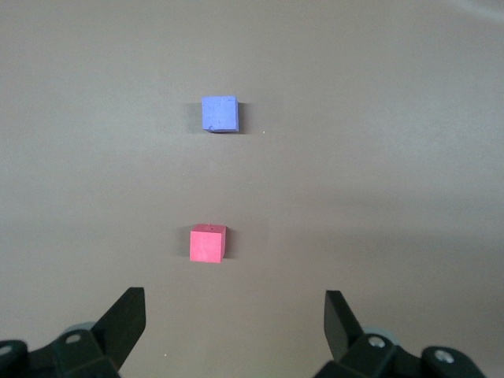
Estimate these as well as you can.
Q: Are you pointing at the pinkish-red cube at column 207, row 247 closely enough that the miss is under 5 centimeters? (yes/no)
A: No.
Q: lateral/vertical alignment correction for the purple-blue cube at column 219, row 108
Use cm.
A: Left by 5.4 centimeters, up by 17.9 centimeters.
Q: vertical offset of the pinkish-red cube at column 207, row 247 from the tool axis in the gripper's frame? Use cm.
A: Down by 7.9 centimeters.
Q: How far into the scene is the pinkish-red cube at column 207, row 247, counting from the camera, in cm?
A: 58.2 centimeters.
